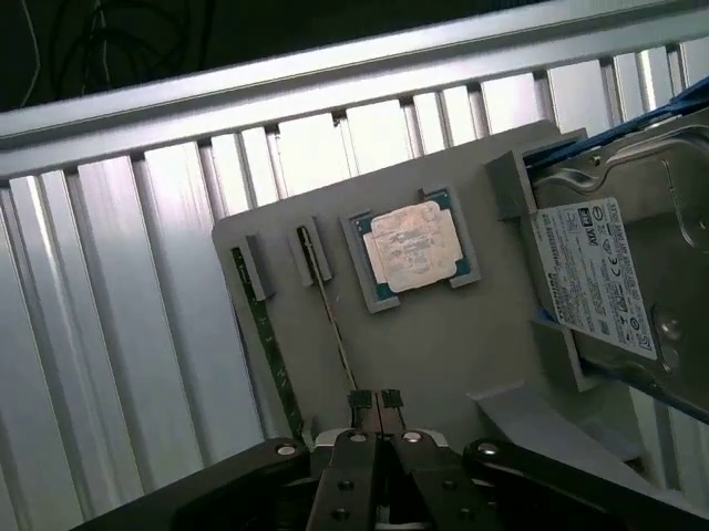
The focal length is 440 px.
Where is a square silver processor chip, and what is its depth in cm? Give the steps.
Location: (412, 243)
Opposite edges: (369, 259), (455, 234)
Span in the image = sqrt((455 - 369)**2 + (259 - 234)**2) = 90 px
Real span ~ 4.9 cm
Depth = focal length * real span / span in the image = 440 * 4.9 / 90 = 24.0 cm
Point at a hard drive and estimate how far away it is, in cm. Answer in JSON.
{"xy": [616, 216], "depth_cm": 15.5}
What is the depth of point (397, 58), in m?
0.250
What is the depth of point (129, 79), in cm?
105.2
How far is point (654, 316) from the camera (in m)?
0.152
